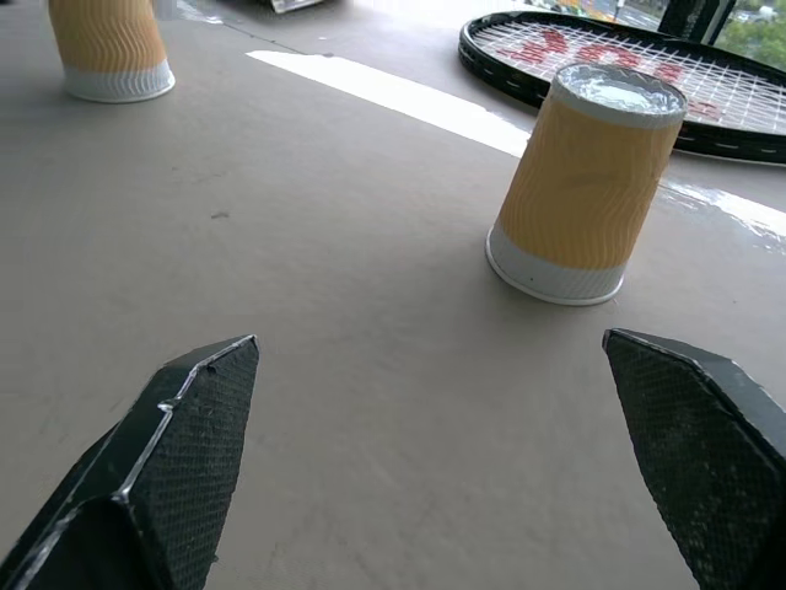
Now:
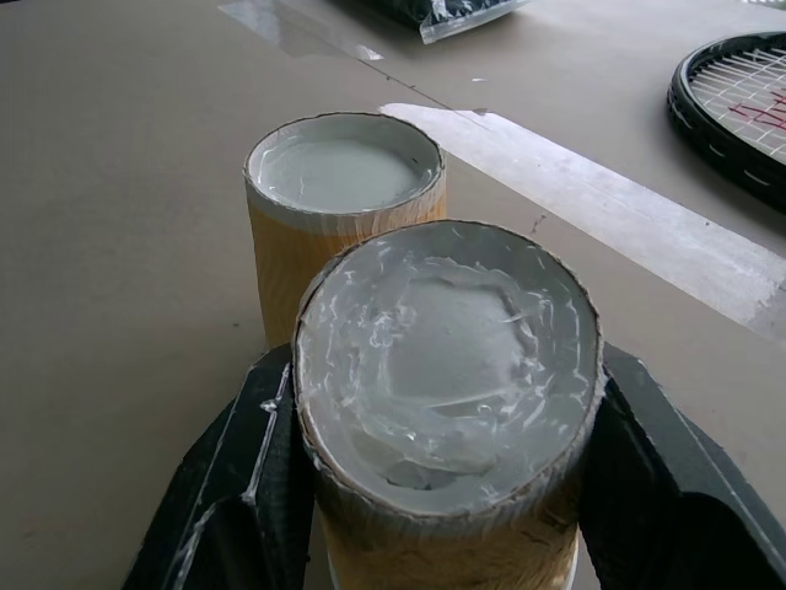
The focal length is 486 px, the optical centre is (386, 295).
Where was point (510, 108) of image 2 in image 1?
[350, 54]
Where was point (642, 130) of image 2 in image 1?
[444, 66]
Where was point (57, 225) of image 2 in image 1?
out of view
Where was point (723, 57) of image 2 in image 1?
[492, 25]
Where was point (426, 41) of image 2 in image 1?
[278, 10]
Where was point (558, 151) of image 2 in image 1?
[387, 77]
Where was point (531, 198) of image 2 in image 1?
[372, 101]
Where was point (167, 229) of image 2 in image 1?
[88, 124]
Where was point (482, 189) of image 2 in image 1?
[337, 97]
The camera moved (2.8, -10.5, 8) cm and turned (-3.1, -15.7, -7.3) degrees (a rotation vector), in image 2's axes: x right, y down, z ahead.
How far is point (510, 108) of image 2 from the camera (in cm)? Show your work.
Same point in image 1: (350, 54)
Lens distortion: small
Without the rotation = (350, 54) rotated by (3.1, 15.7, 7.3) degrees = (520, 19)
Disparity in y = 19 - 108 = -89 px
Pixels from centre = 19 - 295 = -276 px
Depth = (focal length * move down - pixels from centre * move ahead) / disparity = (486 * (-10.5) - (-276) * 8) / (-89) = (-5103 - (-2208)) / (-89) = -2895 / (-89) = 32.5 cm
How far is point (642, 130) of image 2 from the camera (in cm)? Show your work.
Same point in image 1: (444, 66)
Lens distortion: small
Without the rotation = (444, 66) rotated by (3.1, 15.7, 7.3) degrees = (626, 31)
Disparity in y = 31 - 130 = -99 px
Pixels from centre = 31 - 295 = -264 px
Depth = (focal length * move down - pixels from centre * move ahead) / disparity = (486 * (-10.5) - (-264) * 8) / (-99) = (-5103 - (-2112)) / (-99) = -2991 / (-99) = 30.2 cm
